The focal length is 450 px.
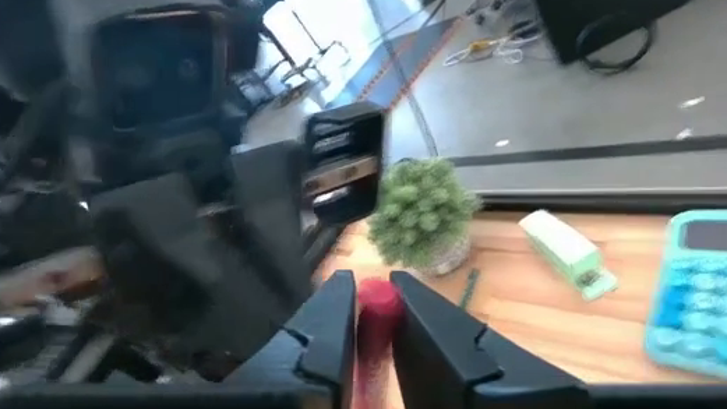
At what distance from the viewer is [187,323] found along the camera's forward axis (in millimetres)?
148

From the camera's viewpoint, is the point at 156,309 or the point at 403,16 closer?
the point at 156,309

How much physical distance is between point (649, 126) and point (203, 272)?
2.052 metres

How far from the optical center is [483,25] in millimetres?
3414

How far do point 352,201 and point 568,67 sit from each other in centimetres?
252.7

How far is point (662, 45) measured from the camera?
2104mm

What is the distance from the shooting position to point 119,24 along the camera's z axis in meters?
0.140

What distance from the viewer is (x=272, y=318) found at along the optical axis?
12.8 centimetres

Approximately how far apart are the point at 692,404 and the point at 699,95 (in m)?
2.177

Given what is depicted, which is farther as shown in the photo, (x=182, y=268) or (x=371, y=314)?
(x=182, y=268)

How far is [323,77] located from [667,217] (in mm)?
4353

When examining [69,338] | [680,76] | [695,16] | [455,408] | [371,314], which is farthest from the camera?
[695,16]

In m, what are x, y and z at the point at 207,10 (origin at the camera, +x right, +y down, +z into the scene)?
(-0.054, -0.067, 0.154)

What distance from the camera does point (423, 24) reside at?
413.1cm

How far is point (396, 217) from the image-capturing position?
0.547 meters

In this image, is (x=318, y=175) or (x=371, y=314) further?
(x=318, y=175)

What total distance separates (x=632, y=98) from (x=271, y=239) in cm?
221.7

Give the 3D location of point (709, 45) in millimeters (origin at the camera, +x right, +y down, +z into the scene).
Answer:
(1409, -649, 1935)

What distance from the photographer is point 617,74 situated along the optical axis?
2.143 m

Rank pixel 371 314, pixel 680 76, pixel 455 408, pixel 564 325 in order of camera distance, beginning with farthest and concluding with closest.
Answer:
pixel 680 76
pixel 564 325
pixel 371 314
pixel 455 408

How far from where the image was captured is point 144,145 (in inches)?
6.26

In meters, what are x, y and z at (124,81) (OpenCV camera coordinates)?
(-0.082, -0.042, 0.149)

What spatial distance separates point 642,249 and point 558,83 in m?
2.111
